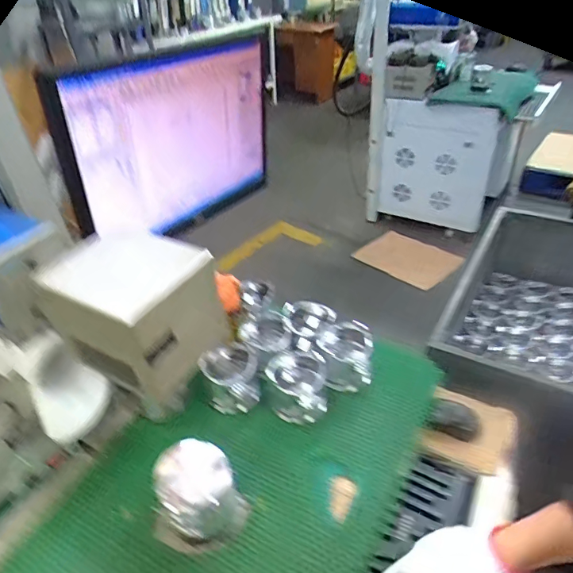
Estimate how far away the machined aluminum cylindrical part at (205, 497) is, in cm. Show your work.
Edges: (177, 441), (217, 539)
Actual size ≈ 14.1 cm
Size in pixels = sqrt((217 - 177)^2 + (539 - 441)^2) = 106 px
Focal length ≈ 450 px
Depth = focal length * actual size / size in pixels = 450 * 14.1 / 106 = 59.9 cm
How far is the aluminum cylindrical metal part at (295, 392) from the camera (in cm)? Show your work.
Edges: (296, 351), (296, 424)
Actual size ≈ 12.5 cm
Size in pixels = 424 - 351 = 73 px
Depth = focal length * actual size / size in pixels = 450 * 12.5 / 73 = 77.1 cm
